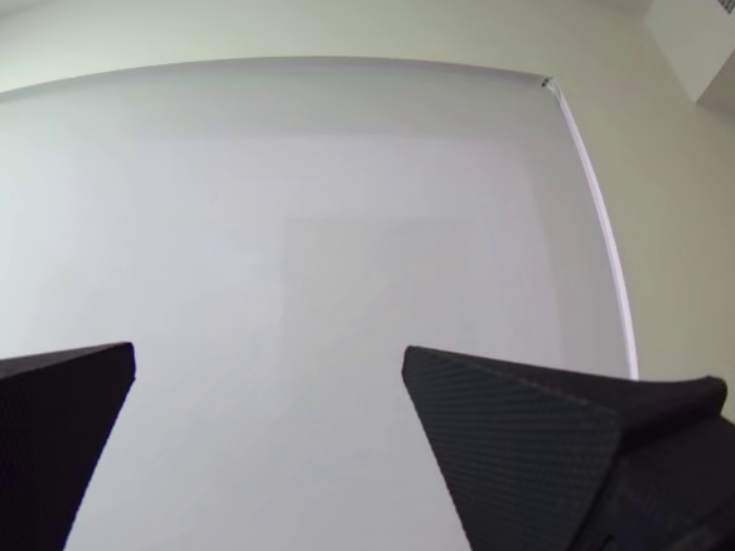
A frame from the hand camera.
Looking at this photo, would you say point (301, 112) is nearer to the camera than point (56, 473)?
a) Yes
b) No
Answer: b
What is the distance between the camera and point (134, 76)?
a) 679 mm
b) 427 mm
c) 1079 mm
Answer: a
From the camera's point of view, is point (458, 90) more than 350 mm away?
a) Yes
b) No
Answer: a
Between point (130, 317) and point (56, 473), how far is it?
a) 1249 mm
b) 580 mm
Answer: b
